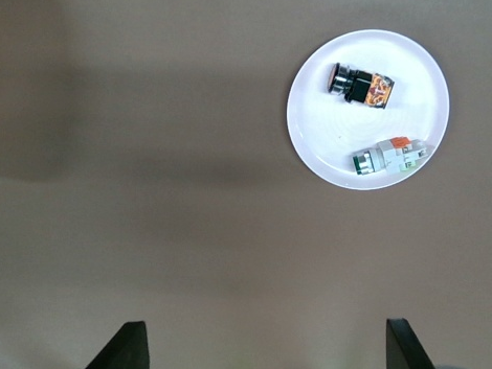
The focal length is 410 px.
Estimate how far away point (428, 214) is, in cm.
50.4
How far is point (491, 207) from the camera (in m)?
0.497
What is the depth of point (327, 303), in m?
0.558
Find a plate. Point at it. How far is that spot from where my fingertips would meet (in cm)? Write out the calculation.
Where the fingertips would meet: at (266, 327), depth ≈ 16.4 cm
Plate: at (331, 129), depth ≈ 46.1 cm
Ahead = object depth − fingertip depth = 46.1 − 16.4 = 29.7 cm
Right of the fingertips ≈ 5.4 cm
Down from the fingertips ≈ -11.8 cm
Straight-line distance = √(ahead² + right² + down²) = √(29.7² + 5.4² + (-11.8)²) = 32.4 cm
